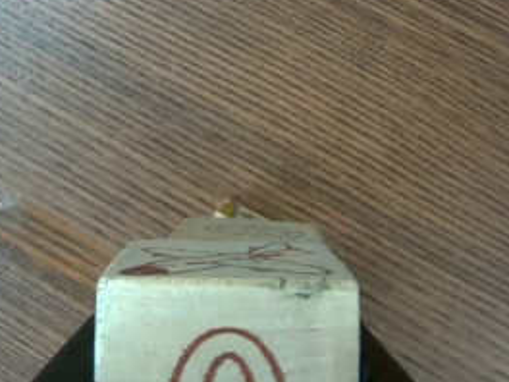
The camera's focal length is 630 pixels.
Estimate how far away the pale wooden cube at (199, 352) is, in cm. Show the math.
True size ≈ 3.1 cm
Opposite edges: (95, 352), (357, 352)
Apparent size = 357 - 95 = 262 px
Depth = focal length · true size / apparent size = 630 · 3.1 / 262 = 7.5 cm
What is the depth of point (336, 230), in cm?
16.8
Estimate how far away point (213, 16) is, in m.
0.171
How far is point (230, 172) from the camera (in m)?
0.170
